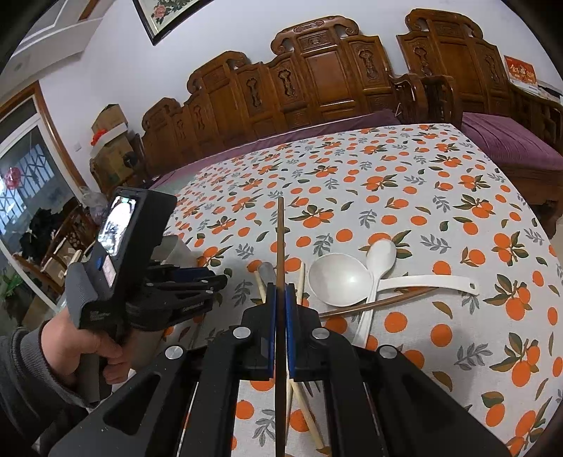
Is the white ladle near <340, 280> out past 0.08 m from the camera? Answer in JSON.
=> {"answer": true}
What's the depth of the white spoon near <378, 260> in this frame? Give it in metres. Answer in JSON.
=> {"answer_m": 0.196}
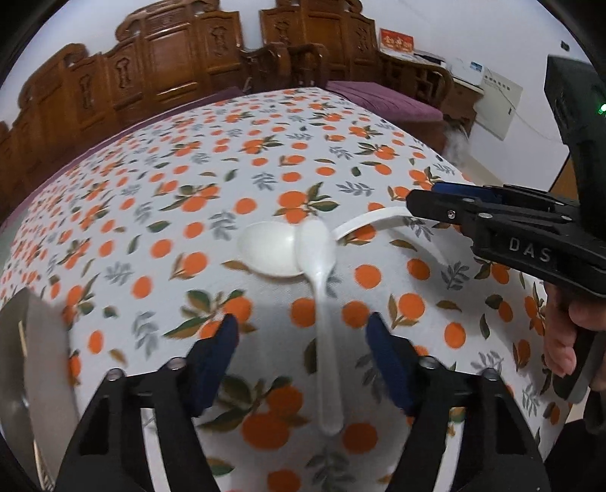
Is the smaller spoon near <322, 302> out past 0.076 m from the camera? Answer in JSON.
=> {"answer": true}
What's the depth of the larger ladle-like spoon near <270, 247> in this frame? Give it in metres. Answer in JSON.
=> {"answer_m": 0.165}
